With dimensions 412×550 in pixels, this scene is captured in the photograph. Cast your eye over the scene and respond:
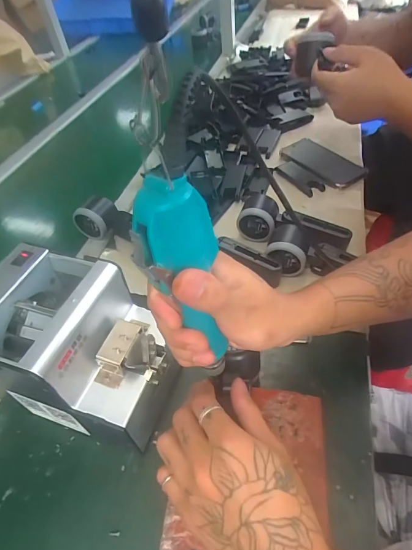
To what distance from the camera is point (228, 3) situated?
1117mm

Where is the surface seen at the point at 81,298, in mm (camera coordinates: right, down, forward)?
(-112, 21, 306)

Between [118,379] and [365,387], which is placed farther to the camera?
[365,387]

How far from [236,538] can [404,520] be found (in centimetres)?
34.0

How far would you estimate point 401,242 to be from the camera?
35.1 centimetres

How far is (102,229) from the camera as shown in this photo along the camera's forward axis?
1.855ft

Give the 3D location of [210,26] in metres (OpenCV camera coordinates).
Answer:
(0.017, -0.995, 1.366)

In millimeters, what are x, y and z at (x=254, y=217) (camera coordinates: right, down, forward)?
(74, -87, 517)

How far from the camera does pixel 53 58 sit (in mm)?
1409

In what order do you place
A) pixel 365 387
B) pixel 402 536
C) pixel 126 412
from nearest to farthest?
pixel 126 412 → pixel 365 387 → pixel 402 536

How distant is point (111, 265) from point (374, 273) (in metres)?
0.253

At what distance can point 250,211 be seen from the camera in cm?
51.1

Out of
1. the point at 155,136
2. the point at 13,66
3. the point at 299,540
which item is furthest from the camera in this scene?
the point at 13,66

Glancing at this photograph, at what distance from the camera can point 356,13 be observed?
1573mm

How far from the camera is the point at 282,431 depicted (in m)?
0.314

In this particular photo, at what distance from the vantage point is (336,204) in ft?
1.961

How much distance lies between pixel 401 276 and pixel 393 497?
1.093 feet

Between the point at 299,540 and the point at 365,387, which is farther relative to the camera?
the point at 365,387

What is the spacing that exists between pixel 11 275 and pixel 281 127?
65.9cm

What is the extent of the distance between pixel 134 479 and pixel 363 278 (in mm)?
295

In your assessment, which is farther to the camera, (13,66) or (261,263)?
(13,66)

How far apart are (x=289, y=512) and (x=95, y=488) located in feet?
0.665

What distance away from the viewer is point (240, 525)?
22.4cm
